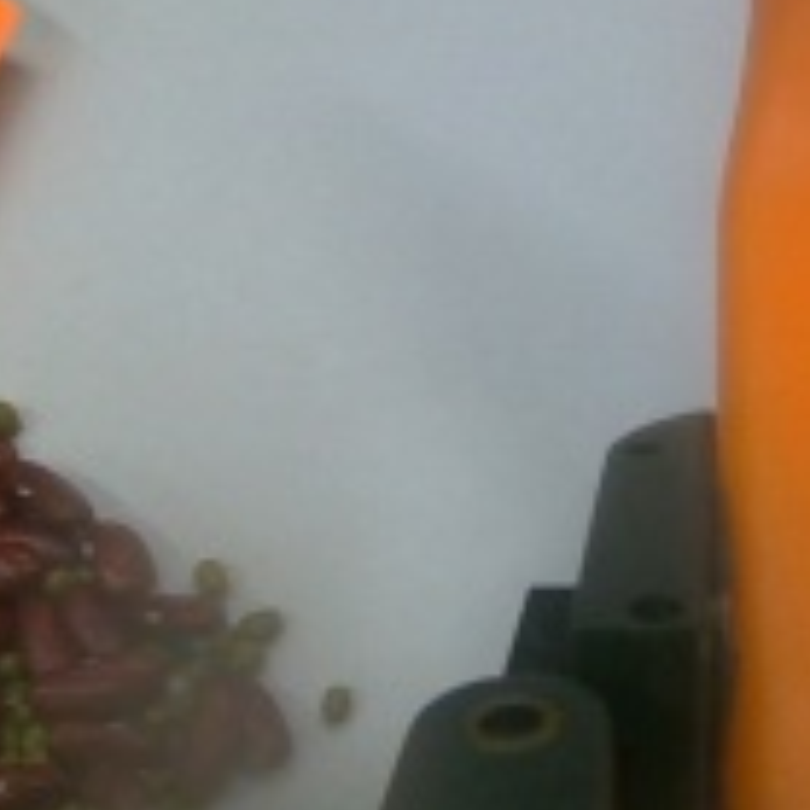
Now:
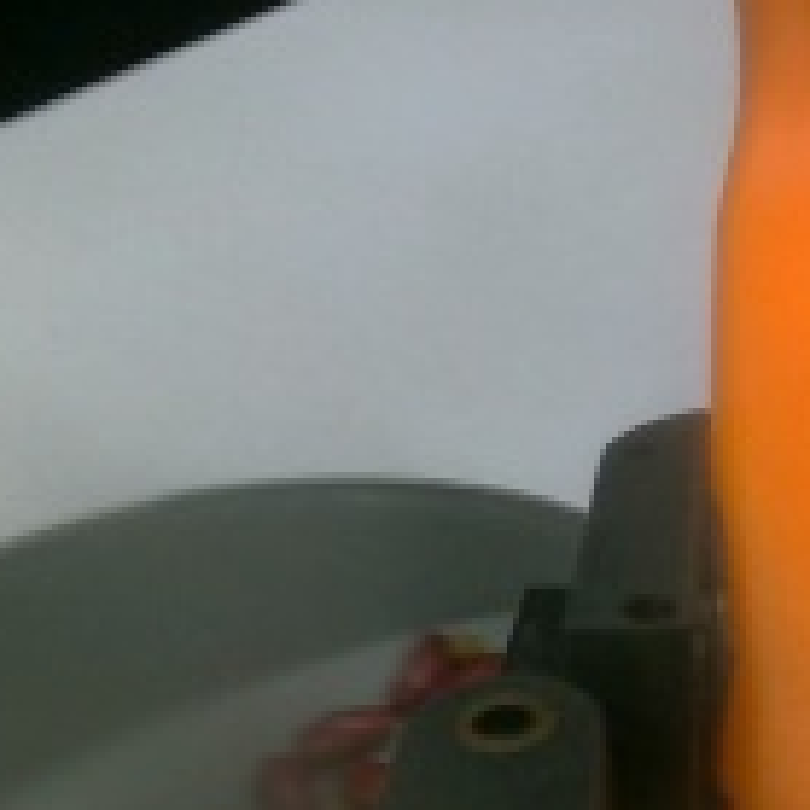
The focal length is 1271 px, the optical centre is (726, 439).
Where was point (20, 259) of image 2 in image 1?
out of view
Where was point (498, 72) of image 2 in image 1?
out of view
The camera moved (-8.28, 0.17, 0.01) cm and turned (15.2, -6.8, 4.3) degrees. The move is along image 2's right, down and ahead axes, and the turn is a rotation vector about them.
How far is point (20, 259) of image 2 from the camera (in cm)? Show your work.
Same point in image 1: out of view, so can't triangulate
Depth: about 34.0 cm
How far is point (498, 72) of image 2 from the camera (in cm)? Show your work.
Same point in image 1: out of view, so can't triangulate
Depth: about 40.8 cm
